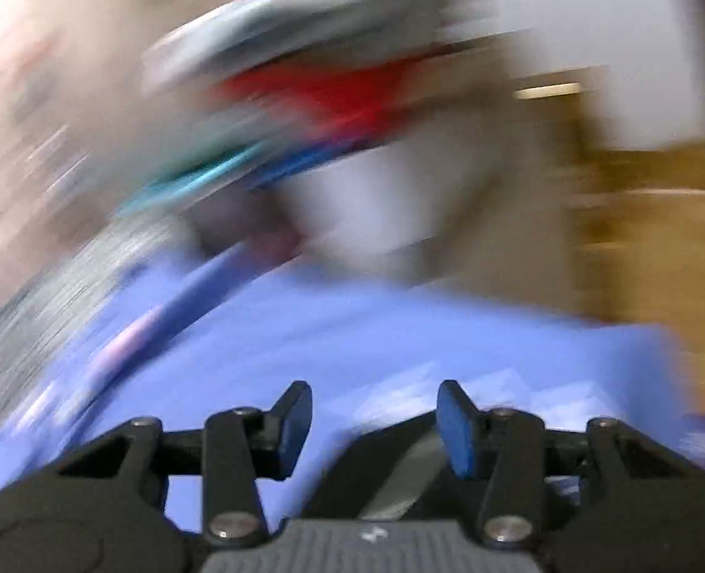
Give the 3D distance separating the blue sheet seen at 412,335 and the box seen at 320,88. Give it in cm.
22.6

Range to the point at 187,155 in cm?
55.7

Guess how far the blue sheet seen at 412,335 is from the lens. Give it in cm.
39.8

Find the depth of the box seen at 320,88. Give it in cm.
36.8

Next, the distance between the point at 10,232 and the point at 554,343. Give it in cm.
146.1

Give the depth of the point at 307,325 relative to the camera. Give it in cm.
47.7

